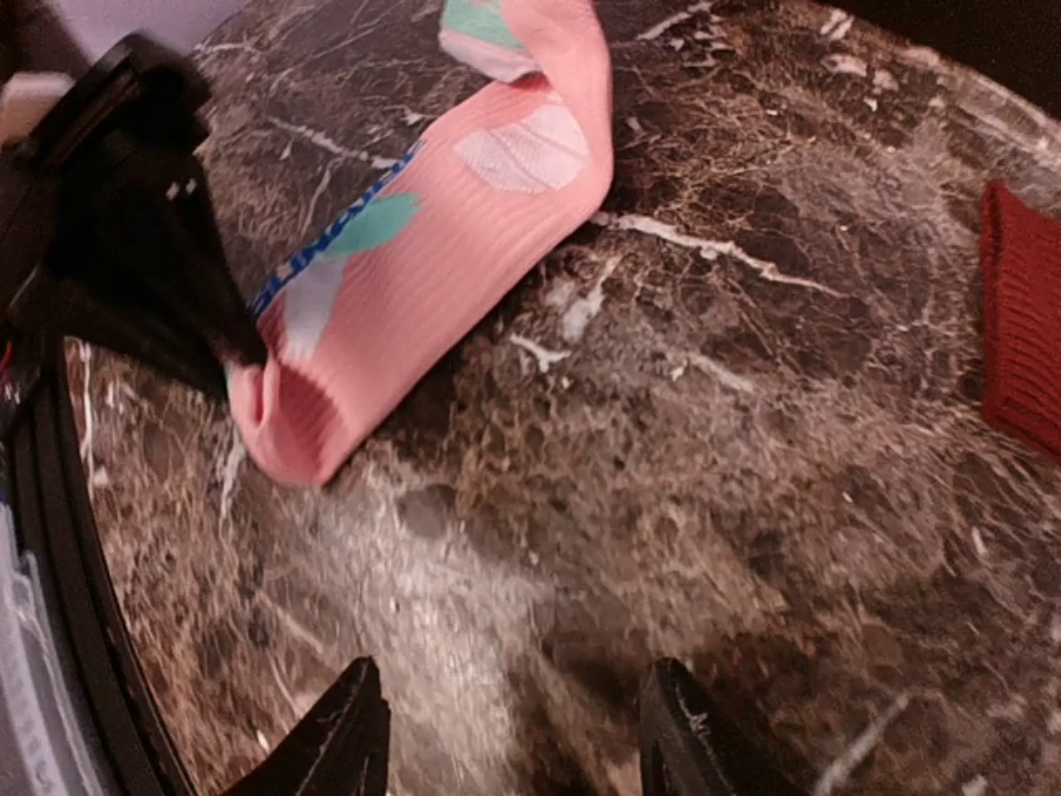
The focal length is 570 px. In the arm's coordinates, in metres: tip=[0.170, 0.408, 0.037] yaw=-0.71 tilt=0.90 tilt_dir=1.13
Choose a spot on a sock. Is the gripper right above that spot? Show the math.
Sock: at (506, 174)
Going straight down, the gripper lands at: (557, 675)
Gap right in the image ~ -0.007 m
Gap up in the image ~ 0.136 m
Image right, in the arm's axes = (cos(yaw), sin(yaw)) = (cos(-0.71), sin(-0.71)) = (0.758, -0.652)
Image up, in the arm's axes = (-sin(yaw), cos(yaw)) = (0.652, 0.758)
Move = gap right * image right + gap up * image up = -0.007 * (0.758, -0.652) + 0.136 * (0.652, 0.758) = (0.083, 0.108) m
Target = tip + move = (0.170, 0.408) + (0.083, 0.108) = (0.253, 0.516) m
Distance to move = sqrt(0.083**2 + 0.108**2) = 0.136 m
Lined up (within 0.02 m)? 0.136 >= 0.02, so no
